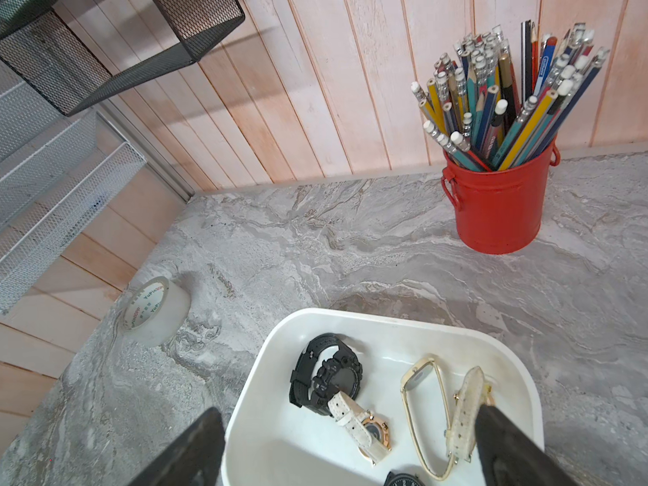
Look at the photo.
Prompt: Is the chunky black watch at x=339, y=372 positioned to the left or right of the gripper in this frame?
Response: left

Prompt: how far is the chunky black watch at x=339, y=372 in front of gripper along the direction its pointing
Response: 14.4 centimetres

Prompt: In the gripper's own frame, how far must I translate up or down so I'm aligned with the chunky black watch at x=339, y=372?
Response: 13.2 centimetres down

